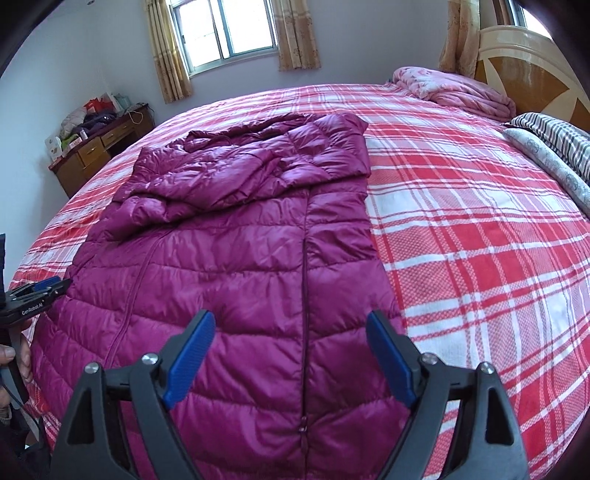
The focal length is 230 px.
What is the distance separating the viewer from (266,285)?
14.8cm

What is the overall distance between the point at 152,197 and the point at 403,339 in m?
0.28

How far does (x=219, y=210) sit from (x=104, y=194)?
1.556 feet

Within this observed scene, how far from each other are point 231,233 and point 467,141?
1.603 feet

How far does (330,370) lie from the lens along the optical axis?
0.11 m

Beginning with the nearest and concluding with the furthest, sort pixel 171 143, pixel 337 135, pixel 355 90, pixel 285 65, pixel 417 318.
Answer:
pixel 417 318 → pixel 337 135 → pixel 171 143 → pixel 355 90 → pixel 285 65

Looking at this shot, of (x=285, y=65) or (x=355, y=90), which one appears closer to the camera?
(x=355, y=90)

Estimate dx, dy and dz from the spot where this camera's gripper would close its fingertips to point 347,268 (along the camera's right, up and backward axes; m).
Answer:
(0.037, 0.026, -0.016)

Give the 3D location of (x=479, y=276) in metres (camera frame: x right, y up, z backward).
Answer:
(0.150, -0.018, -0.129)

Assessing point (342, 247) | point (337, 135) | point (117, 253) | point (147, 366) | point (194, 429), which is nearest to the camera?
point (147, 366)

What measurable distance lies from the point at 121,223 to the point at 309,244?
20.5 cm

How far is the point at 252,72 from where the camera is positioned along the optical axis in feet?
5.04

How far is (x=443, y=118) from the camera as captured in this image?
421 mm

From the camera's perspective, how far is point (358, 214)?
0.18 meters

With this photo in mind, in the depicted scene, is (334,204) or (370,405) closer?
(370,405)

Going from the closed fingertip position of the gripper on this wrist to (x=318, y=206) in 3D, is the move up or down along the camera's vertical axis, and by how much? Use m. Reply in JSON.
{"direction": "up", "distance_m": 0.076}

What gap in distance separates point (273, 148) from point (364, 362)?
0.893 ft

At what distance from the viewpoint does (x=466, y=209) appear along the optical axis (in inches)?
7.08

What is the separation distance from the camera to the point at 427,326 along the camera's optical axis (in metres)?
0.12

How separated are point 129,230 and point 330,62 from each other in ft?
6.79

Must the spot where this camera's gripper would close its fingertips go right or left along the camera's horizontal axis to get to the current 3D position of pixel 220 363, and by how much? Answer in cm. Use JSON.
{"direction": "left", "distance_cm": 4.1}

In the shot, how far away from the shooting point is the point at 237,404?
0.332 ft

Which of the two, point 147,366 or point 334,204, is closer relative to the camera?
point 147,366

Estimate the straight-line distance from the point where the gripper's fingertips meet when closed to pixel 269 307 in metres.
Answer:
0.01

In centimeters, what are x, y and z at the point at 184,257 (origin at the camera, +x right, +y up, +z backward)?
(-8.8, -0.4, -17.6)

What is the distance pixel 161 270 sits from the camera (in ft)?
0.56

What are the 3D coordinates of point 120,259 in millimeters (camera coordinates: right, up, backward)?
(-179, -6, -193)
